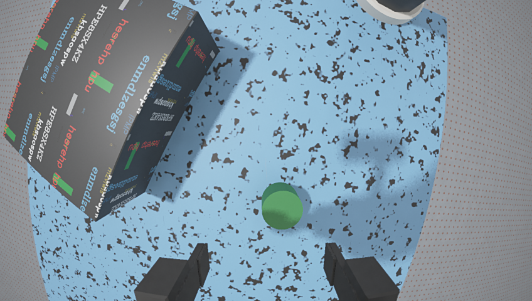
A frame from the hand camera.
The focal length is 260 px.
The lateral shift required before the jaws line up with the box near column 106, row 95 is 11 cm to the left.
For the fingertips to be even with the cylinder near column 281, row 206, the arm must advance 8 cm.
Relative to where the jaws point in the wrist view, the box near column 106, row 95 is 10 cm up.
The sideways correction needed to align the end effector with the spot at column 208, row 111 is 6 cm to the left.
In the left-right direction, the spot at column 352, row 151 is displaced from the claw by 9 cm to the right.
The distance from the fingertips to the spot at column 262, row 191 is 12 cm.
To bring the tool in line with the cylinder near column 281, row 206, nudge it right.
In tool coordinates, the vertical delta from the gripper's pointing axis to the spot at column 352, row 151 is 5 cm up.
